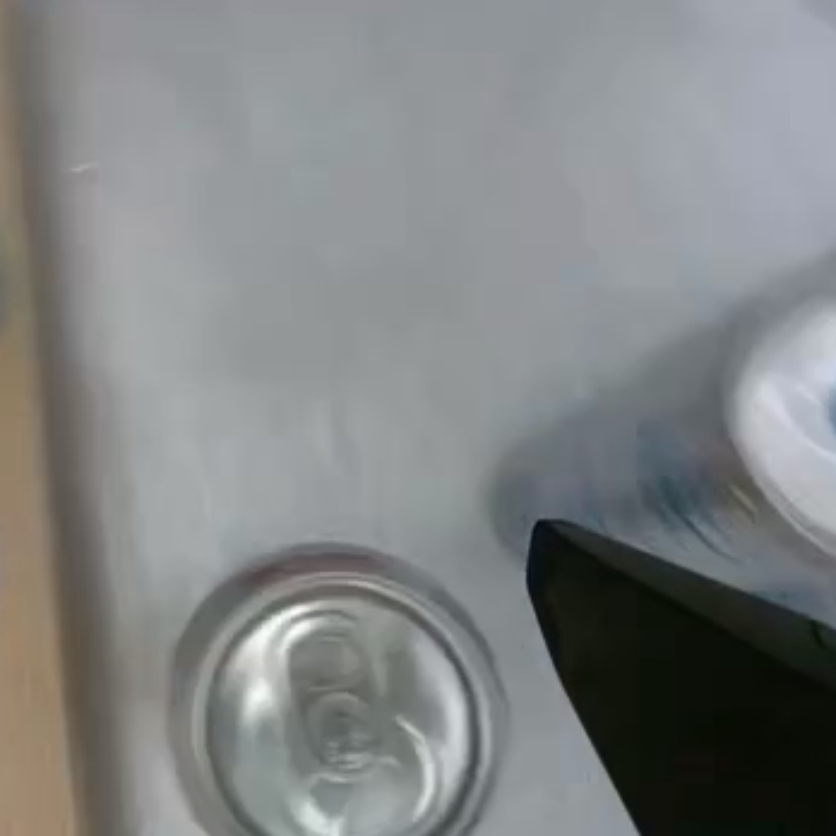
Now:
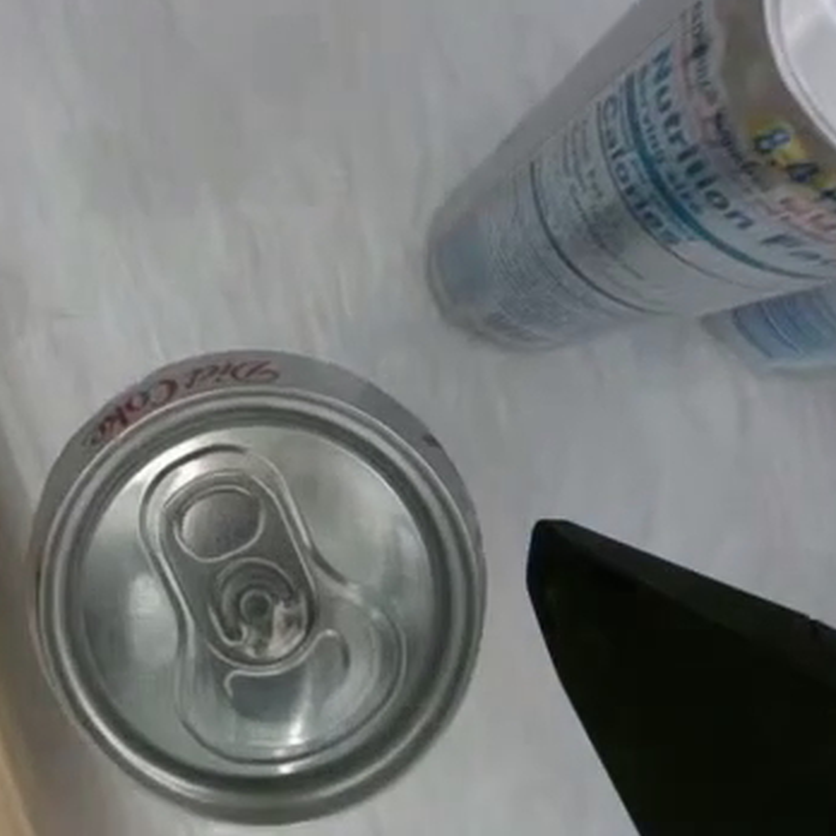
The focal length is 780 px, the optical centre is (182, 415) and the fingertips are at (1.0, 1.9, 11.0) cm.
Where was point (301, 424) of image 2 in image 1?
[393, 607]
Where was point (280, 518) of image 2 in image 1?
[369, 671]
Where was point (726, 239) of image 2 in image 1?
[705, 534]
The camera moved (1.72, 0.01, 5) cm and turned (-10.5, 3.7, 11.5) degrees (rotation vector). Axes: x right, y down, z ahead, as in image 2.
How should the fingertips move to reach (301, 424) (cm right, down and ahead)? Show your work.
Match in image 1: (393, 607)
Lens distortion: small
With the camera's turn undone = (393, 607) rotated by (10.5, -3.7, -11.5) degrees = (354, 421)
Shift in x = 354 - 301 = 53 px
Pixels from centre = 354 - 182 = 172 px
Depth = (focal length * move right - pixels from centre * move ahead) / shift = (780 * 1.72 - 172 * 5) / 53 = (1341.6 - 860) / 53 = 481.6 / 53 = 9.1 cm
Right of the camera = (x - centre x) * depth / focal length = (301 - 182) * 9.1 / 780 = 1.4 cm
Down from the camera = (y - centre y) * depth / focal length = (424 - 415) * 9.1 / 780 = 0.1 cm
From the fingertips = (right, down, depth) - fingertips = (1.4, 0.1, 9.1) - (1.0, 1.9, 11.0) = (0.4, -1.8, -1.9) cm
Would closing now pinch that exact spot? no
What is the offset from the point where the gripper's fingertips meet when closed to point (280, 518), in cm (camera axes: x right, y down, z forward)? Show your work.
Match in image 1: (369, 671)
Lens distortion: small
With the camera's turn undone = (369, 671) rotated by (10.5, -3.7, -11.5) degrees = (342, 484)
Shift in x = 342 - 280 = 62 px
Pixels from centre = 342 - 182 = 160 px
Depth = (focal length * move right - pixels from centre * move ahead) / shift = (780 * 1.72 - 160 * 5) / 62 = (1341.6 - 800) / 62 = 541.6 / 62 = 8.7 cm
Right of the camera = (x - centre x) * depth / focal length = (280 - 182) * 8.7 / 780 = 1.1 cm
Down from the camera = (y - centre y) * depth / focal length = (518 - 415) * 8.7 / 780 = 1.1 cm
From the fingertips = (right, down, depth) - fingertips = (1.1, 1.1, 8.7) - (1.0, 1.9, 11.0) = (0.1, -0.8, -2.3) cm
Would closing now pinch that exact spot? maybe
